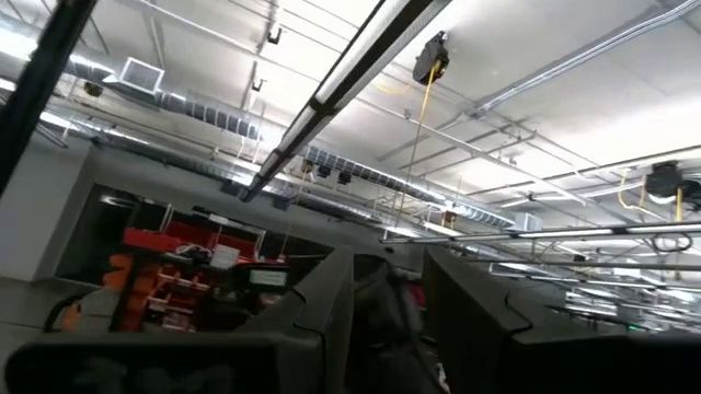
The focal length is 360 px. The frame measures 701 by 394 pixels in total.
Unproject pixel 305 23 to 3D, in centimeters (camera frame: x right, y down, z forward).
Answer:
(-34.9, -131.8, 264.0)

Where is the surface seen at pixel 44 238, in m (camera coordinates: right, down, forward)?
(-4.005, 0.500, 4.572)

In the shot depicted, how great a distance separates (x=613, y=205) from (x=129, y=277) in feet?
17.05

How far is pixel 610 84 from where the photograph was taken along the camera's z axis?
2.61 m

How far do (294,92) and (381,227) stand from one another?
9.312 feet

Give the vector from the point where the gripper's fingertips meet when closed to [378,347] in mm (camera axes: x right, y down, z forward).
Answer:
(15, 123, 230)

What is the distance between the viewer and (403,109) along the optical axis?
348.7 cm

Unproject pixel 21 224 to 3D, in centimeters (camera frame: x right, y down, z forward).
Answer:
(-426.1, 32.5, 452.8)

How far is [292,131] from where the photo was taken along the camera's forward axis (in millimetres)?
2783

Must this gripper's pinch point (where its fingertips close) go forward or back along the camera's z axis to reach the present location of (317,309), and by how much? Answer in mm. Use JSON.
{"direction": "back", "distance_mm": 43}

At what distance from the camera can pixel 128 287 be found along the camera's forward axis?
2244mm

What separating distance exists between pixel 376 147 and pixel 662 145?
2778 mm

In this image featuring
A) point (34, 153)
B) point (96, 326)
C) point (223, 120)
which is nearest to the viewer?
point (96, 326)

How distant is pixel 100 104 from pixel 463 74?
172.19 inches

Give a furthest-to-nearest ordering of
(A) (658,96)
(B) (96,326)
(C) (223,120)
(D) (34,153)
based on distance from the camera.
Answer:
(D) (34,153), (C) (223,120), (A) (658,96), (B) (96,326)

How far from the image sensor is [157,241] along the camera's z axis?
7.737ft

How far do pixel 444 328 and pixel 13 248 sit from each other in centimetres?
616.4

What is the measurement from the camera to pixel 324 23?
2.59 m

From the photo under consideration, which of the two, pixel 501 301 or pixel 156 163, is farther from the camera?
pixel 156 163

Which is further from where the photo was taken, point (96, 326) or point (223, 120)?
point (223, 120)

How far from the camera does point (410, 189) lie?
4941 millimetres

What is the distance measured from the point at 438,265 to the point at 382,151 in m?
4.40

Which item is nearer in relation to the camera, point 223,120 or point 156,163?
point 223,120

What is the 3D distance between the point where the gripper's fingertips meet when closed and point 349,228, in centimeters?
559.9

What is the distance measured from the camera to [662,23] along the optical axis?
2012 millimetres

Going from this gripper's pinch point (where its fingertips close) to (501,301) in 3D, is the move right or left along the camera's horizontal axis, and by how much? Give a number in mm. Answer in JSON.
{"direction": "right", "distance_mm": 18}

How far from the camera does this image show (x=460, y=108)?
328.6cm
